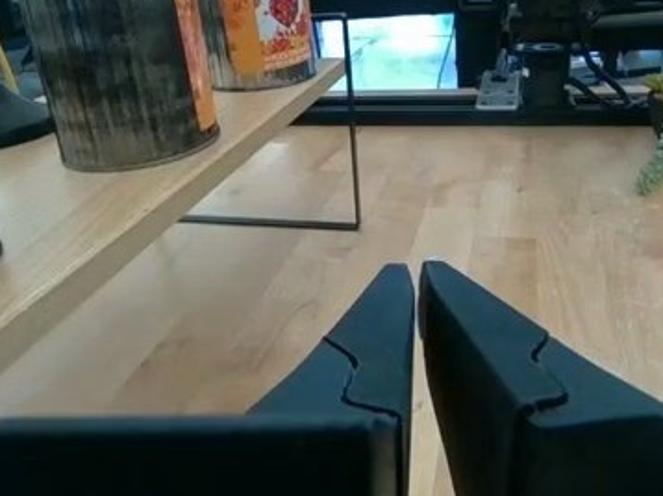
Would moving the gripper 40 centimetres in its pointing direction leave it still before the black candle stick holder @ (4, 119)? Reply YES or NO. NO
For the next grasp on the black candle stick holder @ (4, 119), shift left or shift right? Should be left.
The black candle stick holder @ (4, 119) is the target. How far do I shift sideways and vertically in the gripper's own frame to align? It's 19.9 centimetres left and 2.4 centimetres down in the gripper's frame.
